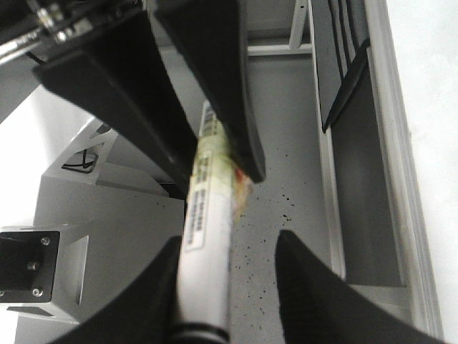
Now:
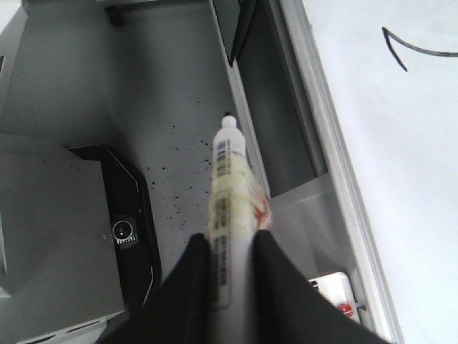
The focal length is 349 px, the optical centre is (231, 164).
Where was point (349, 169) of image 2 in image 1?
[435, 307]
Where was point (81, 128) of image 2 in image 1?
hidden
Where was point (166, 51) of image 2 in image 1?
[264, 103]
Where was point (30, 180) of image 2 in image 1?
[119, 214]
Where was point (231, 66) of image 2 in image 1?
[324, 132]
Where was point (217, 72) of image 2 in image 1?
[311, 128]
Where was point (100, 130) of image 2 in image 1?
hidden
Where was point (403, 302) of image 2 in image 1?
out of view
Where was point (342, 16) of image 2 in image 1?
[448, 132]
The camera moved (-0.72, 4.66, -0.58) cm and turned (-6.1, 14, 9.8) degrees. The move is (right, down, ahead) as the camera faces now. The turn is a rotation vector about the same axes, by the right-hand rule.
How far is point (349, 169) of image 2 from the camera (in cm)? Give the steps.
Match in image 1: (435, 307)
Lens distortion: small
Corrected for the turn = (435, 307) rotated by (6.1, -14, -9.8) degrees = (344, 228)
Parallax in y = 228 − 169 = 59 px
Pixels from centre = 228 − 164 = 64 px
Depth = (focal length × move down − pixels from centre × move ahead) / parallax = (349 × 4.66 − 64 × (-0.58)) / 59 = (1626.34 − (-37.12)) / 59 = 1663.46 / 59 = 28.2 cm
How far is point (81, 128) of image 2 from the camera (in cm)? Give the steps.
Match in image 1: hidden, so can't triangulate
Depth ≈ 110.7 cm
